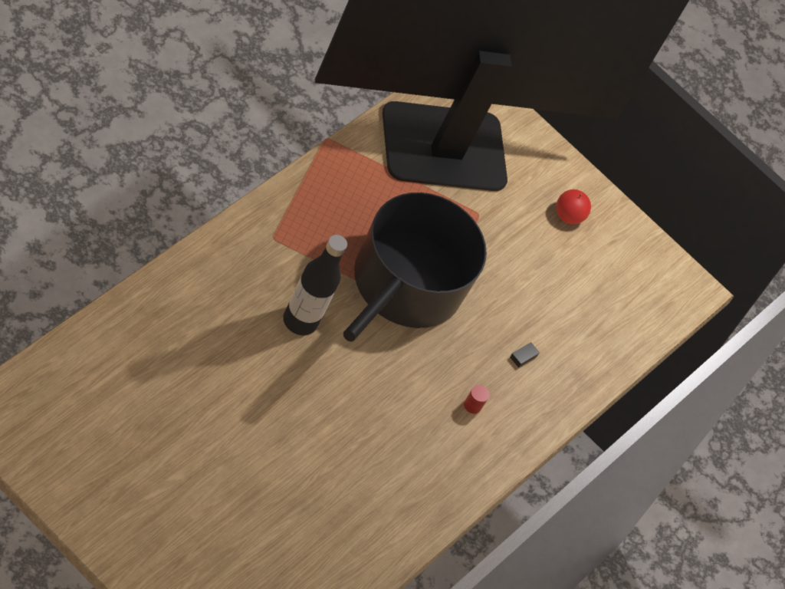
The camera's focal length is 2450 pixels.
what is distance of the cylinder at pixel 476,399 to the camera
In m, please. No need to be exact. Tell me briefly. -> Somewhere near 4.0 meters.
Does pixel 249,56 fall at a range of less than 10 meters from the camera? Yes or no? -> yes
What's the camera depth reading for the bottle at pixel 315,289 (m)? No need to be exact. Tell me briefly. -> 3.9 meters or so.
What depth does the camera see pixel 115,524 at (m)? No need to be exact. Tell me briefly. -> 3.7 meters or so.
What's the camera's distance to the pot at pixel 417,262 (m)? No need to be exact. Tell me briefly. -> About 4.2 meters.
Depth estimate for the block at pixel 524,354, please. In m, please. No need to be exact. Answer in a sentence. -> Its depth is about 4.1 meters.
